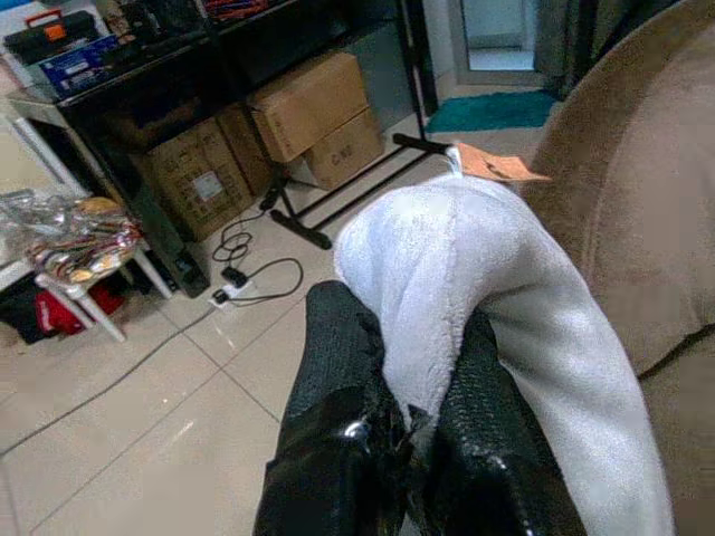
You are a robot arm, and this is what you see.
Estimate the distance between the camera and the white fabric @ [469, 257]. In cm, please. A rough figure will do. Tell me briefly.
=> Estimated at 6 centimetres.
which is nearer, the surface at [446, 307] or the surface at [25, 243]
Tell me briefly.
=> The surface at [446, 307] is the nearer one.
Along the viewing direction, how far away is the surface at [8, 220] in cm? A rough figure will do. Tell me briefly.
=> Looks like 130 centimetres.
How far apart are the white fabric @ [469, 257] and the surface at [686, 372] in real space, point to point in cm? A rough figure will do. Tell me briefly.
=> About 55 centimetres, straight-line.
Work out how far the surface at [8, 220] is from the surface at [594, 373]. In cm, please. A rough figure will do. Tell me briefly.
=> The distance is about 161 centimetres.
